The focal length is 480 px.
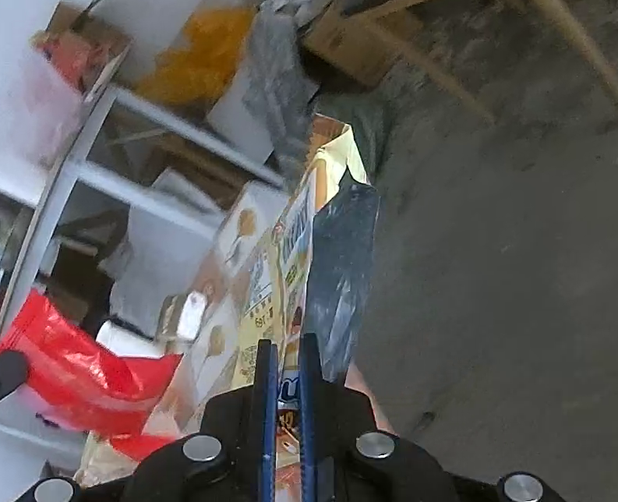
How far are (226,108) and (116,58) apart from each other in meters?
0.454

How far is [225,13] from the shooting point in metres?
1.627

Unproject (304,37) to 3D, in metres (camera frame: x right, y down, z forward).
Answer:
(-0.008, -0.629, 1.314)

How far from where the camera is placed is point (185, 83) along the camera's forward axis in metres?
1.660

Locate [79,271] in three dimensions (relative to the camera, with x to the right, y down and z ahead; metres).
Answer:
(-1.088, 0.104, 2.098)

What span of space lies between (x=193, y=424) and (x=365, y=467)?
416 millimetres

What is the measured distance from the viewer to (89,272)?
2.135 meters

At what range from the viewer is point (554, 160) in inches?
31.01

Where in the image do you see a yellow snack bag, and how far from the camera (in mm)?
(296, 238), 141 mm

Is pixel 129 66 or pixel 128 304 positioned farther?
pixel 129 66

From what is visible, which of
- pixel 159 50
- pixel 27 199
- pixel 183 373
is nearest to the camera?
pixel 183 373

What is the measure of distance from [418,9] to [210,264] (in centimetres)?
124.4

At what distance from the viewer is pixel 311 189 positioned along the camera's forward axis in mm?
138

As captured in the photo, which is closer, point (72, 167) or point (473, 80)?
point (72, 167)

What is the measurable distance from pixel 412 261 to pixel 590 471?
0.595 metres

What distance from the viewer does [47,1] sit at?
1703mm

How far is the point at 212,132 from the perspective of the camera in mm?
1761

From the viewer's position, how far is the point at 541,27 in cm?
91.6
